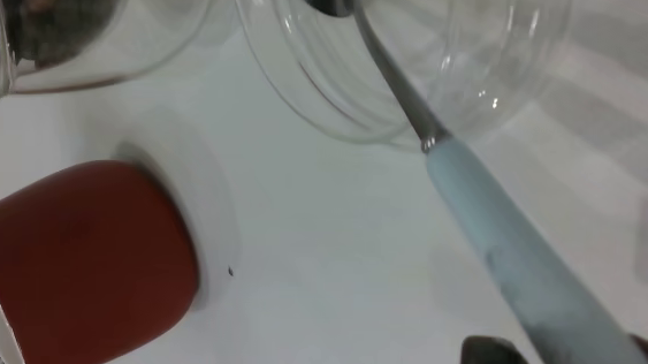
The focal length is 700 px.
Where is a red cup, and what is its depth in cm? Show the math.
Location: (78, 267)
Endpoints: (37, 182), (123, 353)
Span in the image = sqrt((123 - 37)^2 + (353 - 182)^2) = 191 px
Physical span: about 8.8 cm
Distance = focal length * physical span / span in the image = 700 * 8.8 / 191 = 32.3 cm
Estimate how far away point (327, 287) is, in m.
0.254
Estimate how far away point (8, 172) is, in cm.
56.4
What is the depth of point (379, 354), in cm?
24.5
